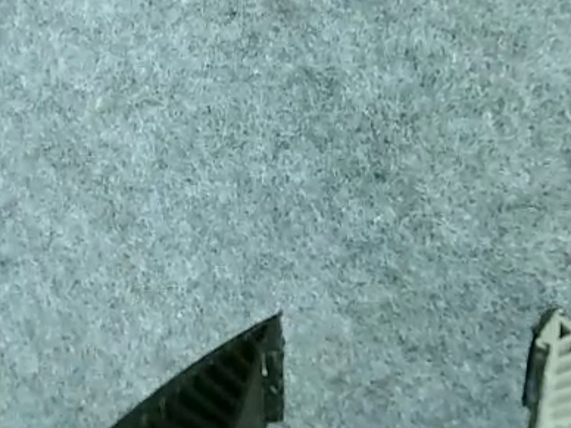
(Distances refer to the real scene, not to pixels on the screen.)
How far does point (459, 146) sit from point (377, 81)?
27mm

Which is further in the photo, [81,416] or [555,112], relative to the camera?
[81,416]

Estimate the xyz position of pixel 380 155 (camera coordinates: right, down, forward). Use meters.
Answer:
(0.024, -0.015, 0.165)

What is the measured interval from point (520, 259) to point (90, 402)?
11.5 centimetres

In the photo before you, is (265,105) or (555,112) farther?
(265,105)

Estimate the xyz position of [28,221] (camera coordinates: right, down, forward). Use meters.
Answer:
(-0.072, 0.002, 0.191)

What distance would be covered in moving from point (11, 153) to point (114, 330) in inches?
2.40

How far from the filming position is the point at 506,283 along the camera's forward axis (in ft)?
0.497

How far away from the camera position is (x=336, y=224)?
165 mm

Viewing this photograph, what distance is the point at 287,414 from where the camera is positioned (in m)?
0.161

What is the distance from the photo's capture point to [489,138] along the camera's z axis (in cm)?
15.8

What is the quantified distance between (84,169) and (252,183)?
0.162 ft

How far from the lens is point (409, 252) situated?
159mm

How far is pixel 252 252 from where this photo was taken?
0.559 ft

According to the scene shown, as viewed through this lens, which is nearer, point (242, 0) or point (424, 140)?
point (424, 140)

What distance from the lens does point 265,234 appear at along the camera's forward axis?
170 millimetres

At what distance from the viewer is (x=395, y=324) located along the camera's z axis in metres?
0.157

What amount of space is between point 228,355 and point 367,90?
0.082 metres

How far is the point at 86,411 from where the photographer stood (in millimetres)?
177

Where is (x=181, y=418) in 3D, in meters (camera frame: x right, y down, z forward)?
(-0.016, 0.031, 0.101)

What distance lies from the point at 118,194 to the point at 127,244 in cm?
1.4
